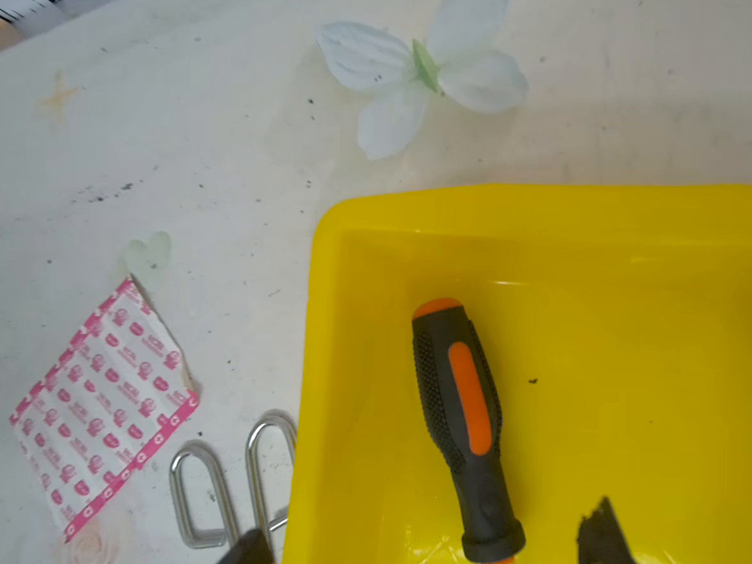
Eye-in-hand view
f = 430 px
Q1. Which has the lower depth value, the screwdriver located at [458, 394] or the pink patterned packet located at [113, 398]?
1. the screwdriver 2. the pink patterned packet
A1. 1

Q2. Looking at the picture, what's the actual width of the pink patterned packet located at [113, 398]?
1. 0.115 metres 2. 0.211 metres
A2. 1

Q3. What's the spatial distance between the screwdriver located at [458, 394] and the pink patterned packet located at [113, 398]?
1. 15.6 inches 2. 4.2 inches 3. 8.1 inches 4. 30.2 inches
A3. 3

